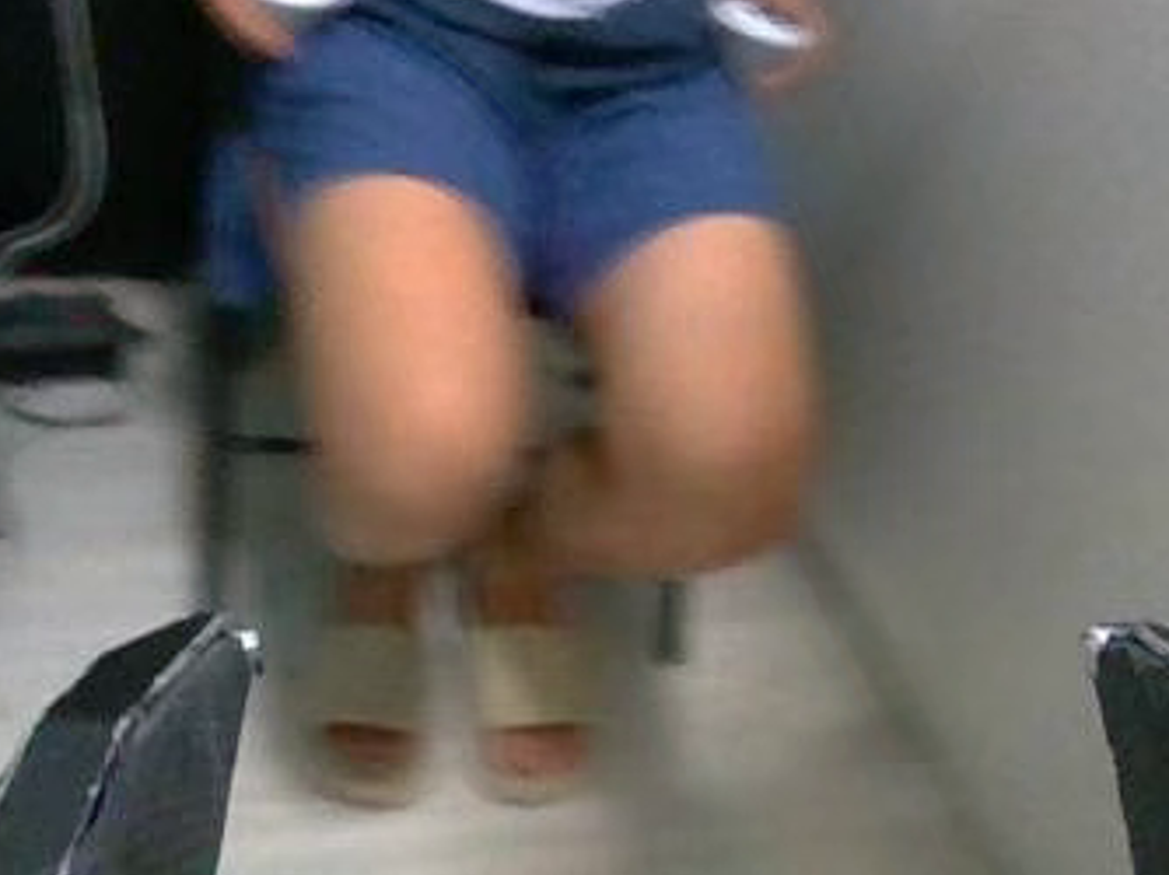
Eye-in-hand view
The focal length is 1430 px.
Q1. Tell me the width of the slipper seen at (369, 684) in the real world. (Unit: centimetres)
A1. 8.5 cm

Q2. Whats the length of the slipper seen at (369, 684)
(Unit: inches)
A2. 5.5 in

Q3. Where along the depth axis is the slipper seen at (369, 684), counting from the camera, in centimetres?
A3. 109.7 cm

